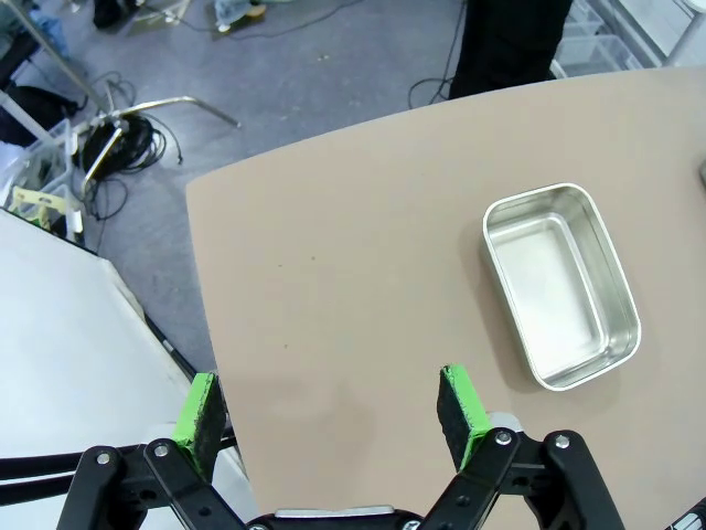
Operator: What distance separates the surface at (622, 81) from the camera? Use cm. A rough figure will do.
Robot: Approx. 44 cm
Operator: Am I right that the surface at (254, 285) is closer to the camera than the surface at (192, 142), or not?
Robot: Yes
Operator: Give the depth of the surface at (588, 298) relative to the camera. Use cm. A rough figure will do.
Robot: Approx. 38 cm
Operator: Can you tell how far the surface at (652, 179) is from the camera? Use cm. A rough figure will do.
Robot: Approx. 40 cm
